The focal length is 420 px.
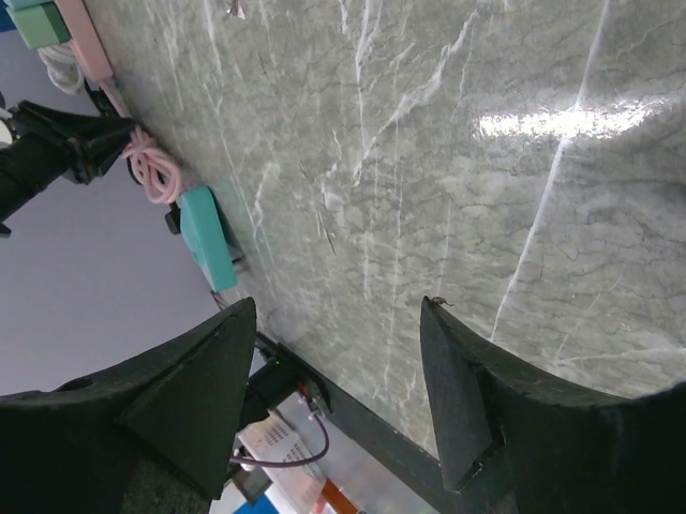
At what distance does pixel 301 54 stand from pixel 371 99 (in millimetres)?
56

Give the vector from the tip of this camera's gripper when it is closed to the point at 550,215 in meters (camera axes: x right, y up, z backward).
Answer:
(0.086, 0.034, -0.021)

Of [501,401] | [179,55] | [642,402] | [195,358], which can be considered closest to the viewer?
[642,402]

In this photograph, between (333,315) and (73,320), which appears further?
(73,320)

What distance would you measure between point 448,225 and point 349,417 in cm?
42.3

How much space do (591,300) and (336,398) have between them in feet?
1.468

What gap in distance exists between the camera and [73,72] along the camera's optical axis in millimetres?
563

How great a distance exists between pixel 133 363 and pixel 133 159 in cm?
53.6

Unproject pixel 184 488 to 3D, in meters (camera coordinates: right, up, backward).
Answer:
(-0.035, -0.049, -0.087)

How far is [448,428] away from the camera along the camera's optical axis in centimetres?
10.0

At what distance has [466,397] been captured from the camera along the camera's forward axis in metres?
0.084

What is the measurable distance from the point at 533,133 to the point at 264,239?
0.335 m

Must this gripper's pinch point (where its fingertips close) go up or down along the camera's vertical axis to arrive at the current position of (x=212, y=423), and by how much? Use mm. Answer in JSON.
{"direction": "down", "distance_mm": 23}

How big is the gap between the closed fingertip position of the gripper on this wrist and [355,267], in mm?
176

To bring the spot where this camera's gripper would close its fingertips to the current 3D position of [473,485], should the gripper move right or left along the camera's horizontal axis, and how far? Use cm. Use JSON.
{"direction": "right", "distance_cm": 2.9}

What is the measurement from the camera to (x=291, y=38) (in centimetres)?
23.4

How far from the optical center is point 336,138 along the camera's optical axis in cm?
25.3

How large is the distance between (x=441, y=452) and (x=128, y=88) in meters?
0.590

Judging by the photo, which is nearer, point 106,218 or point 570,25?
point 570,25

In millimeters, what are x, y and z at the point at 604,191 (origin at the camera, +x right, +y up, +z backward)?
(90, 23, -148)

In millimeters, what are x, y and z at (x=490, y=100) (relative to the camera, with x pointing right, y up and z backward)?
(54, 60, -163)

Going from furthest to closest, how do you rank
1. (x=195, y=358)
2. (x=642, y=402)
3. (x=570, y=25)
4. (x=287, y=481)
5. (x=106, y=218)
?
(x=287, y=481) → (x=106, y=218) → (x=570, y=25) → (x=195, y=358) → (x=642, y=402)

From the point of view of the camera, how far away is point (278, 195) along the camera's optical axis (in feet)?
1.188

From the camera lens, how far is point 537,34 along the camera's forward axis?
0.137 meters

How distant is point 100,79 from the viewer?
53.9cm

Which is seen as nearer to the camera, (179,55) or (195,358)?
(195,358)

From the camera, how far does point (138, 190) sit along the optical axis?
73.2cm
